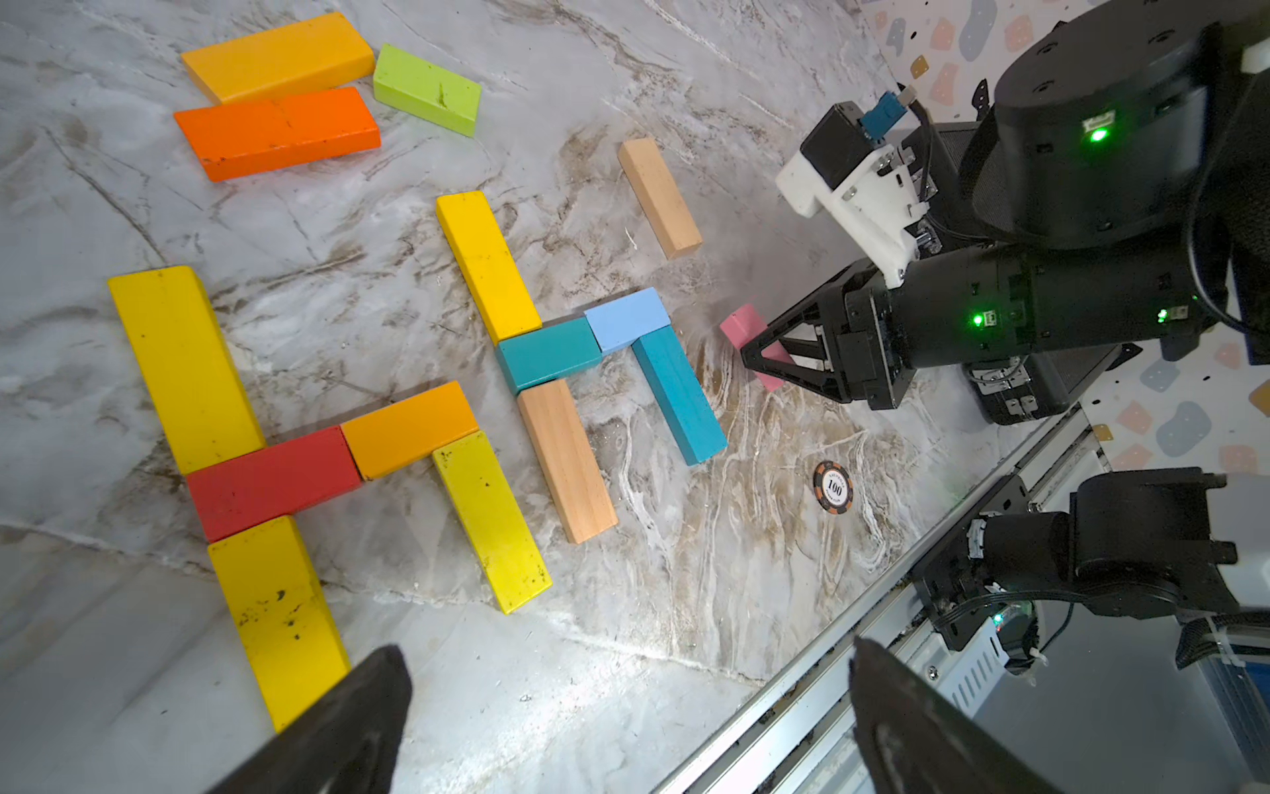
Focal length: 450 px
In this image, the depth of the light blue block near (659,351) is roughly 0.307 m.
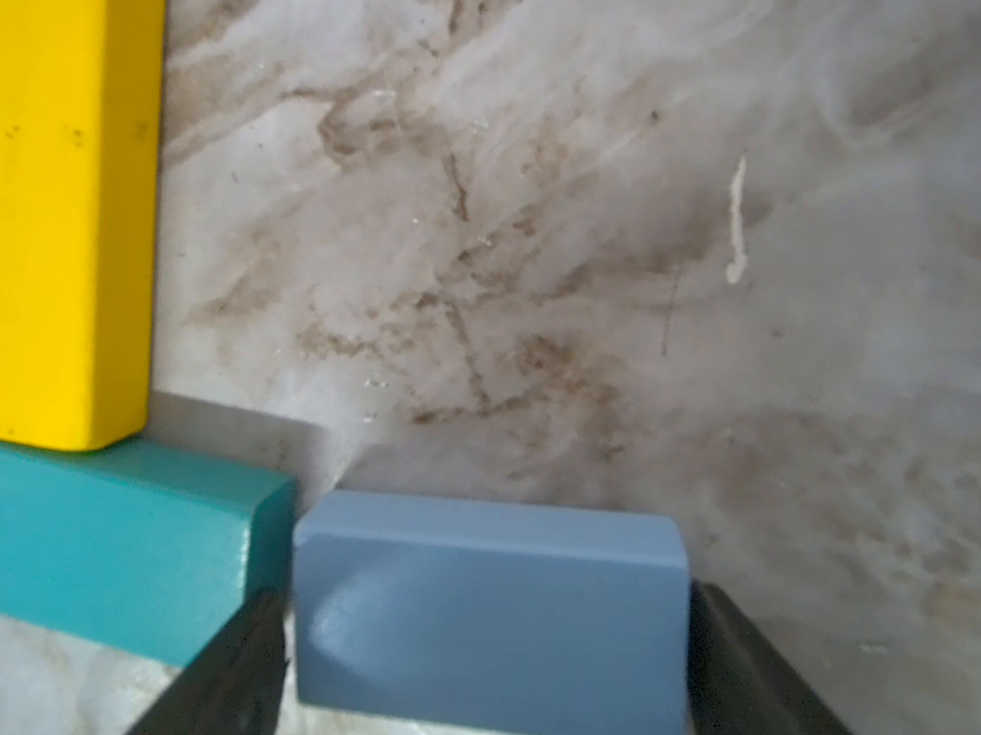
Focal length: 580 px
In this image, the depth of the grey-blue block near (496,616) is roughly 0.085 m.
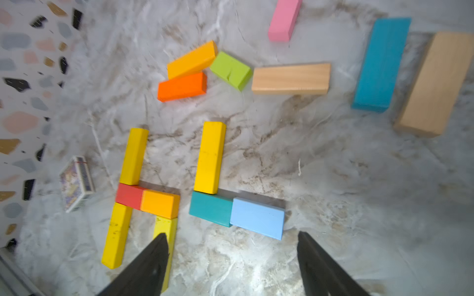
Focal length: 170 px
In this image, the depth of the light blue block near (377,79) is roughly 0.167 m.
